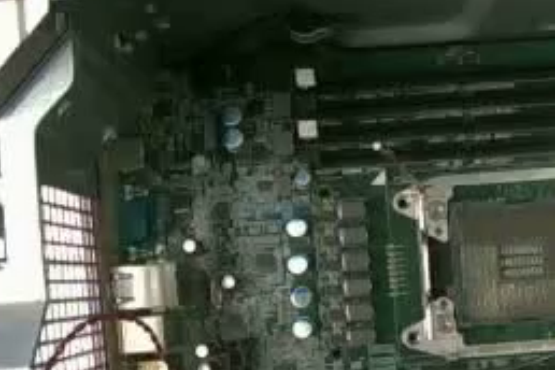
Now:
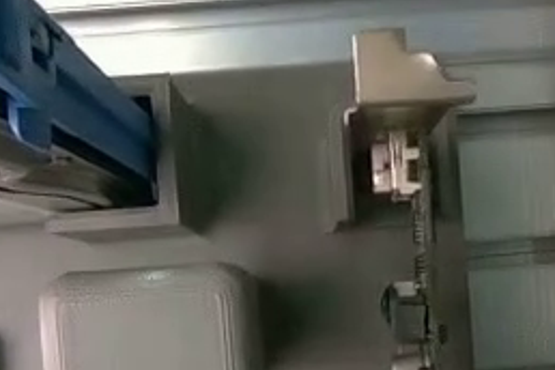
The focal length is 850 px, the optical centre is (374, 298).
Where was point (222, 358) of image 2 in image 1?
out of view
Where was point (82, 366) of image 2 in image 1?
out of view
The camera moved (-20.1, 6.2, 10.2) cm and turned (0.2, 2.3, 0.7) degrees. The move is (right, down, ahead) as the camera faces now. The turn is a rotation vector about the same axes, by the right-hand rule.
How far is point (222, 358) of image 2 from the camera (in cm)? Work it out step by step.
Match in image 1: out of view, so can't triangulate
Depth ≈ 11.3 cm
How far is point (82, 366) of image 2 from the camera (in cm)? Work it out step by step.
Match in image 1: out of view, so can't triangulate
Depth ≈ 11.2 cm
